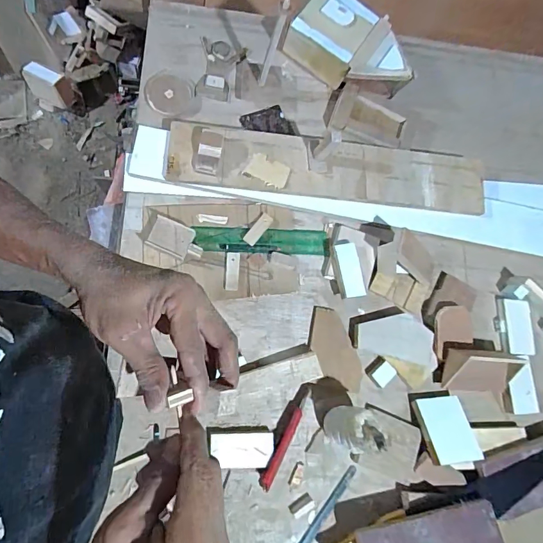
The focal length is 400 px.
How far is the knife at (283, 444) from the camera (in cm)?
65.9
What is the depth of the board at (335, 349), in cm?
69.6
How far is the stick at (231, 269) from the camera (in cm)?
70.9
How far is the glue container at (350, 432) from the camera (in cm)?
61.7
